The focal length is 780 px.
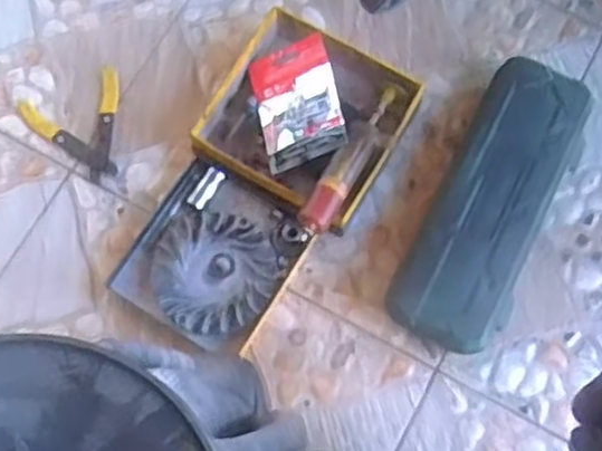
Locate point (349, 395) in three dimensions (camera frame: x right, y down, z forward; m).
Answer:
(0.045, 0.158, 0.721)

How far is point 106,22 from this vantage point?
830 mm

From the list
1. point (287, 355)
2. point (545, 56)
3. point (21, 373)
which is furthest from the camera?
point (545, 56)

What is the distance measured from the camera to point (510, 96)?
721 millimetres

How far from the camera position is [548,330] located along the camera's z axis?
734 mm

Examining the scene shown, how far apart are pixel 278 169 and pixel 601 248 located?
1.060 feet

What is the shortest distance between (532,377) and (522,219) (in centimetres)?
15.0

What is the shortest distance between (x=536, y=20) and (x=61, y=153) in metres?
0.51

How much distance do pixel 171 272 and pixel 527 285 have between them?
33.9cm

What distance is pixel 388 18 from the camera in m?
0.83

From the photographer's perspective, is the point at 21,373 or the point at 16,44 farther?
the point at 16,44

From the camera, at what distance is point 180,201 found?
74.9cm

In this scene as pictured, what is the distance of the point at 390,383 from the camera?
72.2 centimetres

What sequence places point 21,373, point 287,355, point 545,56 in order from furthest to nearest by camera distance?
point 545,56 → point 287,355 → point 21,373

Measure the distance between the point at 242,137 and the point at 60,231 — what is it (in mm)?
200

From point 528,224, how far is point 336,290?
0.640 ft

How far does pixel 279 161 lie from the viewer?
2.437 feet

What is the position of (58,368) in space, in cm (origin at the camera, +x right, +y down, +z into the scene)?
(-7.9, 4.7, 25.7)

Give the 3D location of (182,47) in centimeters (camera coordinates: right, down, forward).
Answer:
(-12.4, -18.7, 81.9)

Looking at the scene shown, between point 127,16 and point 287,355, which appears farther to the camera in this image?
point 127,16

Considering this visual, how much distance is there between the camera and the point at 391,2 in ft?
2.39

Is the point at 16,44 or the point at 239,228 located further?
the point at 16,44

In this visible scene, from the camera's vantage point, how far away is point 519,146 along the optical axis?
730mm
